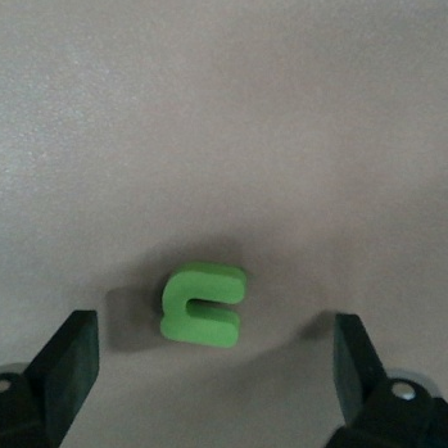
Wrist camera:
[INFO] the green letter at column 202, row 306 fingertip range: 0.019 m
